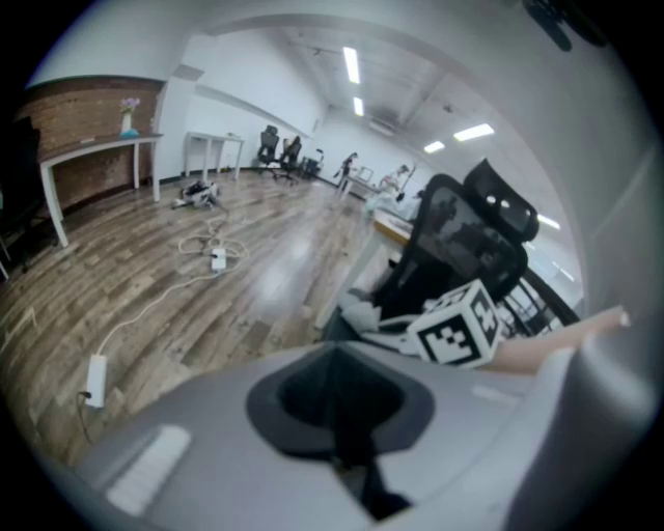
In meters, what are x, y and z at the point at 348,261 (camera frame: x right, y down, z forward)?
(0.165, -0.062, 1.738)

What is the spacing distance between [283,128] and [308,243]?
401.9cm

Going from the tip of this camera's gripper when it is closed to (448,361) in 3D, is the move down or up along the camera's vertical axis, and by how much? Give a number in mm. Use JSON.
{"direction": "down", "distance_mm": 40}

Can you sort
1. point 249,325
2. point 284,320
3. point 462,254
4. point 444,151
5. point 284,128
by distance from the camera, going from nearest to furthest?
point 462,254 < point 249,325 < point 284,320 < point 284,128 < point 444,151

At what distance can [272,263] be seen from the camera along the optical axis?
123.0 centimetres

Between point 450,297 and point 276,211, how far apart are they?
7.359 ft

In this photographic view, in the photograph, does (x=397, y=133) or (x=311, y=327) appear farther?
(x=397, y=133)

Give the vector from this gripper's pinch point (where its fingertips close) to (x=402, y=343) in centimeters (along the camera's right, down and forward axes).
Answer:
(8.2, 4.7, 7.2)

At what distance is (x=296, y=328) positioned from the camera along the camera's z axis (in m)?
0.895

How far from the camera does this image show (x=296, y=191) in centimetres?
316.9

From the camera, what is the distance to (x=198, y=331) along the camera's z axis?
2.031 ft

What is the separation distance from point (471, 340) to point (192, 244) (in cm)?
155.6

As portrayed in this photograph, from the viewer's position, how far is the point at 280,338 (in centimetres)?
80.8

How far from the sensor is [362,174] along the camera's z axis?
5.010m

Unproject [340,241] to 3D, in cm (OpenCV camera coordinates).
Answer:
(10.1, -35.7, 208.5)

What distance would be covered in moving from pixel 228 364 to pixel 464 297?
2.915 feet

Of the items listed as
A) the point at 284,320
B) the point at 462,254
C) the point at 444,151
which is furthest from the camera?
the point at 444,151

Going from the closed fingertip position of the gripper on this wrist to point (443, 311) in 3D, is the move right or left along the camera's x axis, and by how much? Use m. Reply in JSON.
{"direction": "right", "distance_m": 0.097}

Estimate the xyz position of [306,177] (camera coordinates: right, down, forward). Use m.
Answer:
(-0.909, -3.050, 4.822)

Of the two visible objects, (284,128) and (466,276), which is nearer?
(466,276)

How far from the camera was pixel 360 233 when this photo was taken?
8.541 feet

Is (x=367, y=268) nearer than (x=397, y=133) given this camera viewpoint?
Yes

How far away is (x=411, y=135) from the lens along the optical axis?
415.3 cm

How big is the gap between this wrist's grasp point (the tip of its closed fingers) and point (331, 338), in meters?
0.153

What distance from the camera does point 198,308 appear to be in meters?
0.701

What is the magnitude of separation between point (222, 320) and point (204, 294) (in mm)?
222

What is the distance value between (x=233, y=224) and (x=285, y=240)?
0.566m
